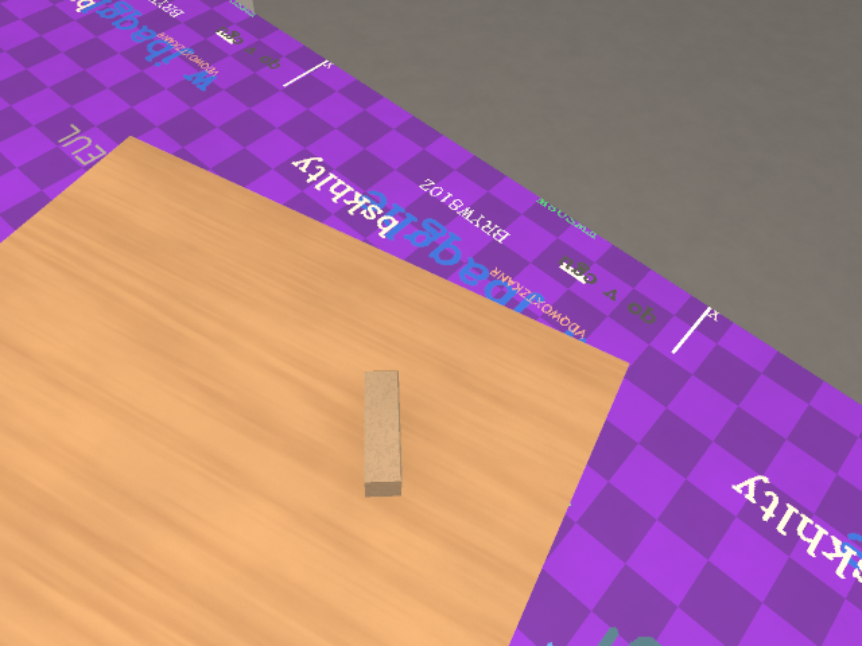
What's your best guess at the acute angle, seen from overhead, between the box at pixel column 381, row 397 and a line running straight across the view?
87°

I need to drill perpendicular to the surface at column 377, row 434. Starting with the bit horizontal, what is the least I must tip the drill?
90°

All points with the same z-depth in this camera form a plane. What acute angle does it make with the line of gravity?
56°

